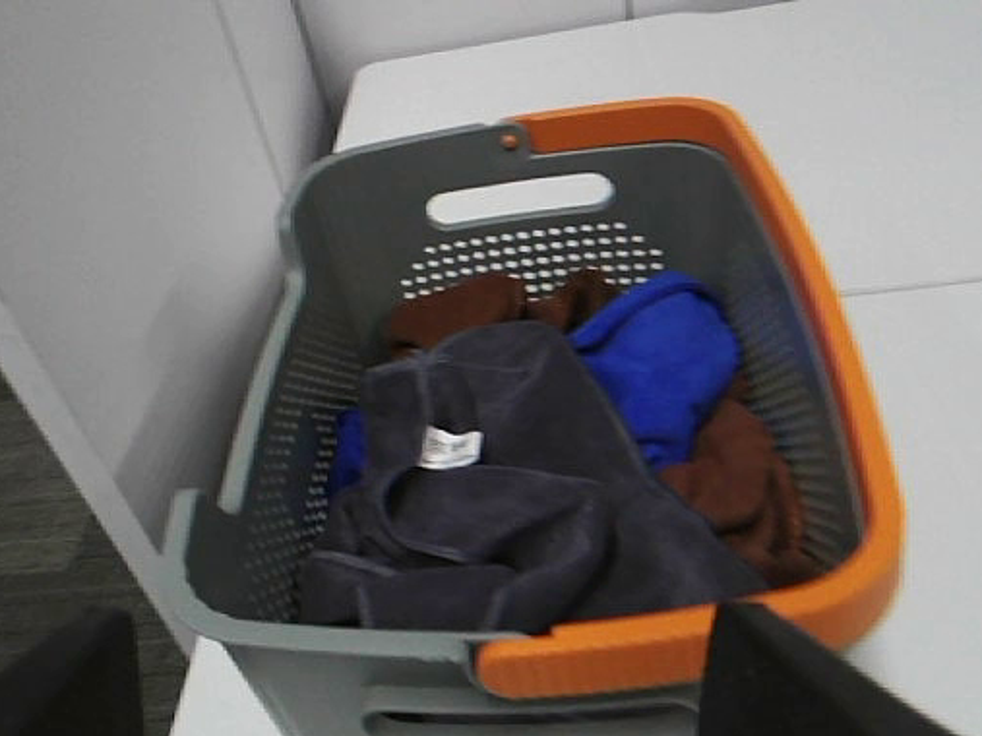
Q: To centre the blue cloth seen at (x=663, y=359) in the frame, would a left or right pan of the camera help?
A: right
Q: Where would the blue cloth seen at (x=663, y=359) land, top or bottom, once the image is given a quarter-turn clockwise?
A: bottom
